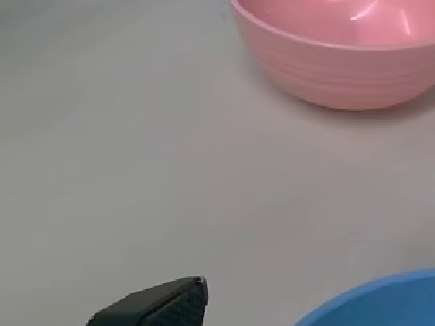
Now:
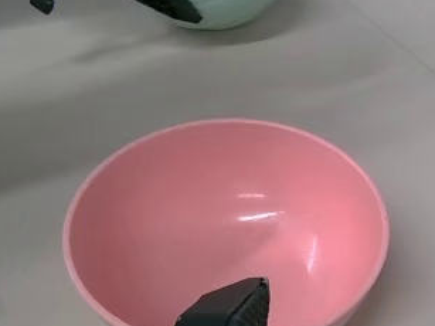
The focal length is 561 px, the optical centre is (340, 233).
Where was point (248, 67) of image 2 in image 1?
out of view
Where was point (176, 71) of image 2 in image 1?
out of view
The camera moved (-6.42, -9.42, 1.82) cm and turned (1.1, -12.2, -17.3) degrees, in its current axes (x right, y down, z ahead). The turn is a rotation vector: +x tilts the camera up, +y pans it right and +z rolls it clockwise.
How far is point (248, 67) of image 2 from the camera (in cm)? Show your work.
In image 1: out of view, so can't triangulate
Estimated depth ≈ 40.6 cm
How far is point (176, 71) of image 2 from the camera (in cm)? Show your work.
In image 1: out of view, so can't triangulate
Estimated depth ≈ 39.7 cm
